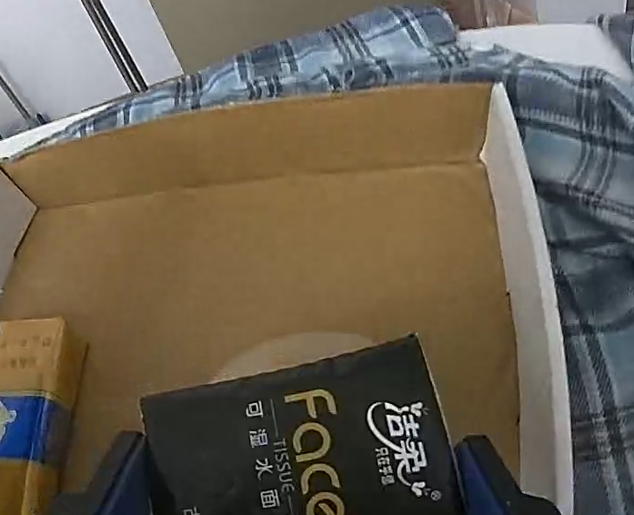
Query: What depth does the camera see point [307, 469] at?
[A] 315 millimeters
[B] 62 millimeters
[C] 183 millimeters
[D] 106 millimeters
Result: [D]
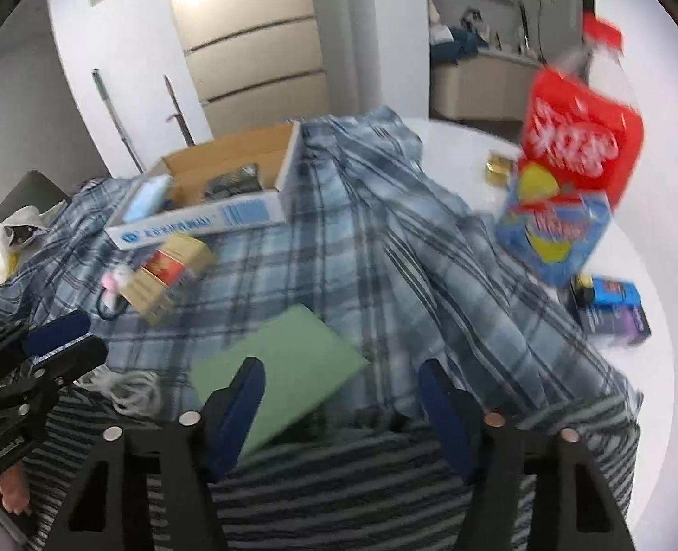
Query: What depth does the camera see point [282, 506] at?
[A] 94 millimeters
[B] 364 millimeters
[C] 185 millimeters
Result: [A]
